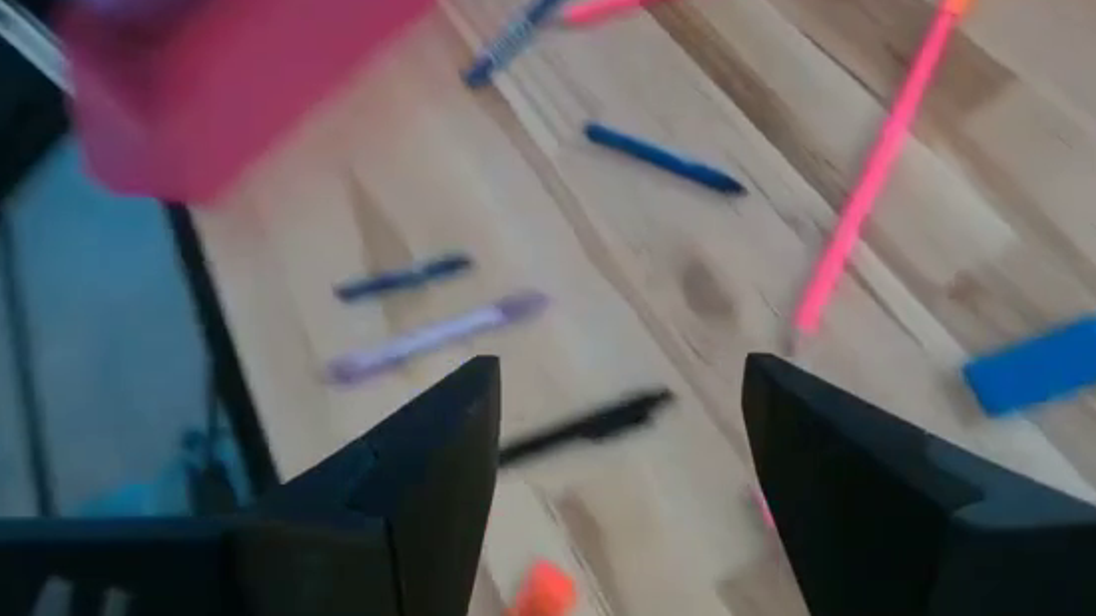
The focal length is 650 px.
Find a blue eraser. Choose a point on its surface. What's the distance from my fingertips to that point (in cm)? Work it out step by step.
Where the fingertips would meet: at (630, 380), depth ~ 10.9 cm
Blue eraser: at (1047, 363), depth ~ 22.5 cm
Forward = object depth - fingertip depth = 22.5 - 10.9 = 11.6 cm
Right of the fingertips ~ 15.8 cm
Down from the fingertips ~ 1.4 cm
Total distance = sqrt(forward**2 + right**2 + down**2) = sqrt(11.6**2 + 15.8**2 + 1.4**2) = 19.7 cm
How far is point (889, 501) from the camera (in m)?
0.07
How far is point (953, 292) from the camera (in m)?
0.25
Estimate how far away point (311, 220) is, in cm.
40.4
